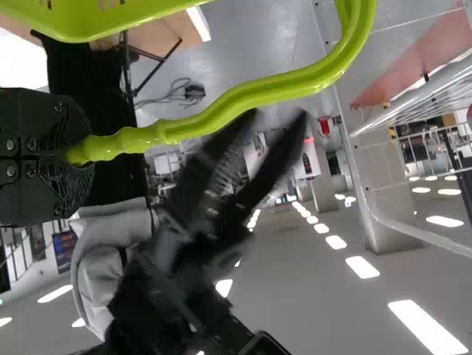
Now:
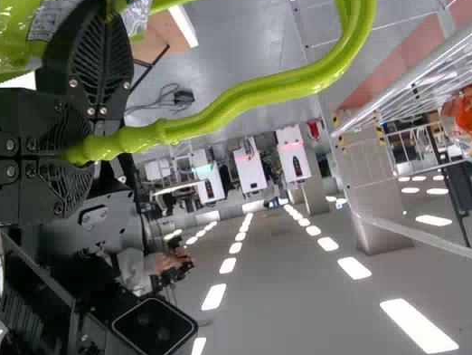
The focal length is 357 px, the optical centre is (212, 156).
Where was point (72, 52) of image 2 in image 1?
moved
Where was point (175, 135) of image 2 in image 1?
moved
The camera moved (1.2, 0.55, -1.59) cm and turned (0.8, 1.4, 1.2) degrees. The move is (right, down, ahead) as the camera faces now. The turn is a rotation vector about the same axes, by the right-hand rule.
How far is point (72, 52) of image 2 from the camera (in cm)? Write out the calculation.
In image 1: it moved, so can't triangulate
Depth by eye ~ 18.6 cm
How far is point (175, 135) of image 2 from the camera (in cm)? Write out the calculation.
In image 1: it moved, so can't triangulate
Depth by eye ~ 19.6 cm
